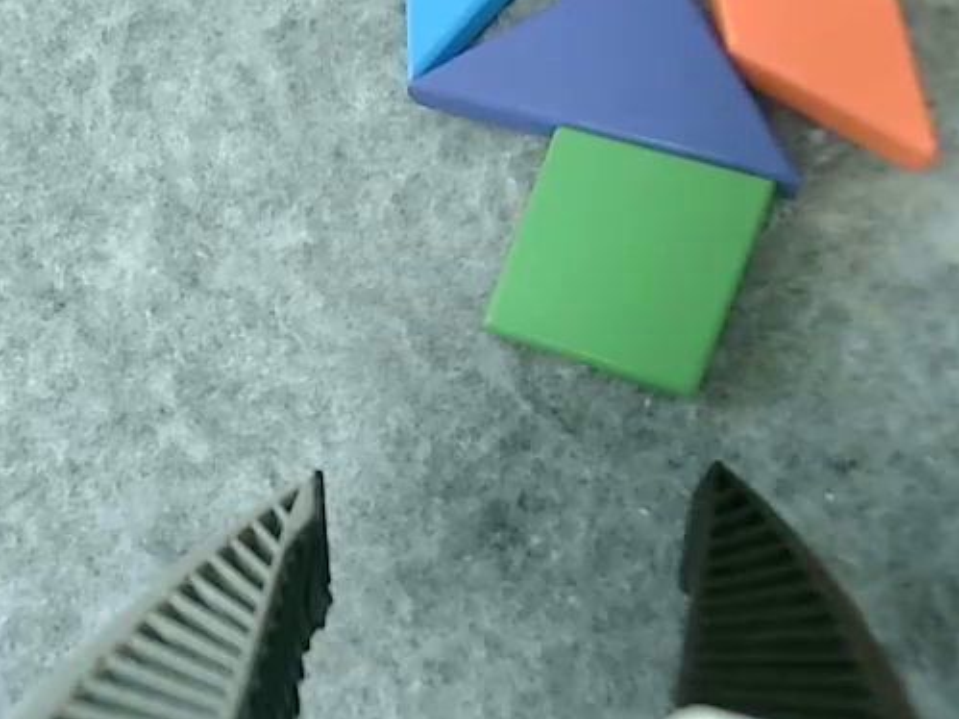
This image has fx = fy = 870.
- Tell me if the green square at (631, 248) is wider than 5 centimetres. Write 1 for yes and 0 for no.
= 0
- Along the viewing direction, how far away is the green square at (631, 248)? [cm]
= 12.3
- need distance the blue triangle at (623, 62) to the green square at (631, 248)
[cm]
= 2.7
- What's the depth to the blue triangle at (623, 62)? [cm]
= 12.6
